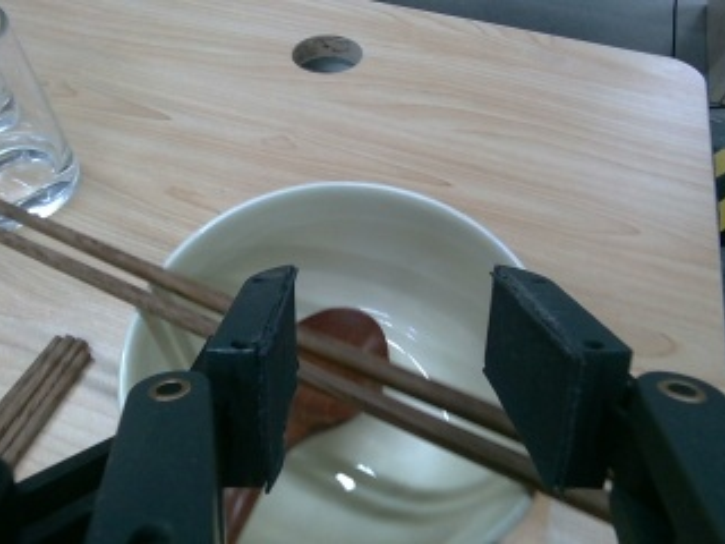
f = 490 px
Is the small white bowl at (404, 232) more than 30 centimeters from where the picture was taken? no
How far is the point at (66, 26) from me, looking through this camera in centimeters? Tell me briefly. Around 36.2 centimeters.
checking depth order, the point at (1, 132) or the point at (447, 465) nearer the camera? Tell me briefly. The point at (447, 465) is the nearer one.
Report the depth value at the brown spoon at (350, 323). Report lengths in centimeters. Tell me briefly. I'd estimate 19.2 centimeters.
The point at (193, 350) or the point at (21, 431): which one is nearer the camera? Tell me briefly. The point at (193, 350) is closer.
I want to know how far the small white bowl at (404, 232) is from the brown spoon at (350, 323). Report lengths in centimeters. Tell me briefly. Around 4.3 centimeters, point to point.
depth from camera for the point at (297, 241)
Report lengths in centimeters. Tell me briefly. Approximately 17.9 centimeters.
